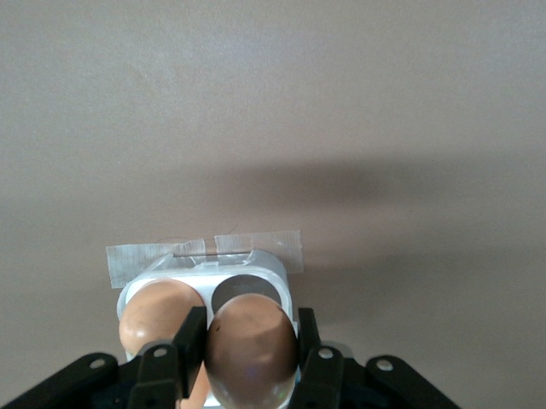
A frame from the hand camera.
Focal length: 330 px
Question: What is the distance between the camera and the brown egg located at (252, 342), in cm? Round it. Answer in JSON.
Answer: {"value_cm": 14}

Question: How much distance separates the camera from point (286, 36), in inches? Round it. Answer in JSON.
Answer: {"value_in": 8}

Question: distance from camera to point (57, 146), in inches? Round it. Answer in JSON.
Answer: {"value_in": 8}

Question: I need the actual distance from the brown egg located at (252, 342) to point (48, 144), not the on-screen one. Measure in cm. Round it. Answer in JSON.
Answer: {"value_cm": 18}

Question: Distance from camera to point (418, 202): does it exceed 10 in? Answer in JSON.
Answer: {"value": false}

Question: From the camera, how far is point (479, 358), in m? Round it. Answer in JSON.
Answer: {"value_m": 0.24}

